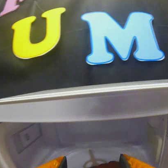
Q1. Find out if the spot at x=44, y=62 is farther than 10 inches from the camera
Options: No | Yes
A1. Yes

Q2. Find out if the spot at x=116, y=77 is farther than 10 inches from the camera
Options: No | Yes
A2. Yes

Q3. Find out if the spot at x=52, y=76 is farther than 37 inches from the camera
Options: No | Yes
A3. No

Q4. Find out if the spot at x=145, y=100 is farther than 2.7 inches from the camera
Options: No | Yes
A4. Yes

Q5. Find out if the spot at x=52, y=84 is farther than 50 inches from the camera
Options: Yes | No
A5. No

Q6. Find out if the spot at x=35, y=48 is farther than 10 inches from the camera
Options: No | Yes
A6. Yes

